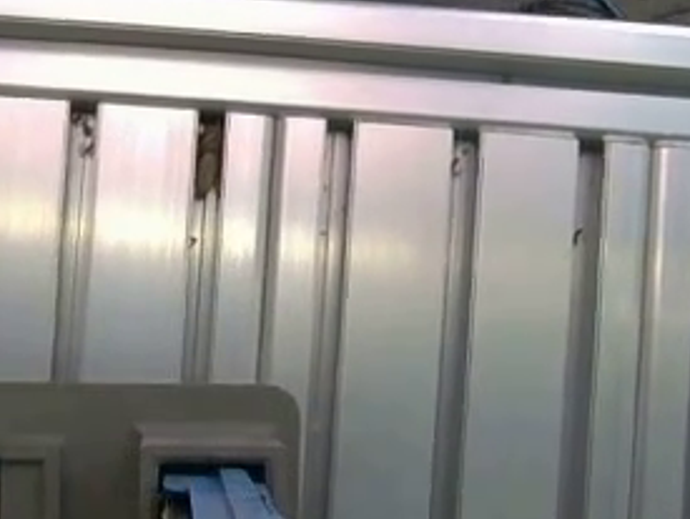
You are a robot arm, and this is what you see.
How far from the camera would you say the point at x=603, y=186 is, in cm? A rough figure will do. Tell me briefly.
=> I'd estimate 33 centimeters.
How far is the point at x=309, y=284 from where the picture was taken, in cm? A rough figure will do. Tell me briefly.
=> 31 centimeters or so.
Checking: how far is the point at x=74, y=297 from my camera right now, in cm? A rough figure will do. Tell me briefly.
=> About 30 centimeters from the camera.
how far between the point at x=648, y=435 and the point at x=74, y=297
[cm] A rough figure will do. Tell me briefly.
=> It comes to 19 centimeters.
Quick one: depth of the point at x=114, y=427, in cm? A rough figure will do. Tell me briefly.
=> It's about 29 centimeters away.
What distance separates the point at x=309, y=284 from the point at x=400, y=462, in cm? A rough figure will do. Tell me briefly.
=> Roughly 6 centimeters.
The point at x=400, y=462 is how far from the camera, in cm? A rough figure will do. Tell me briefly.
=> Maybe 31 centimeters.
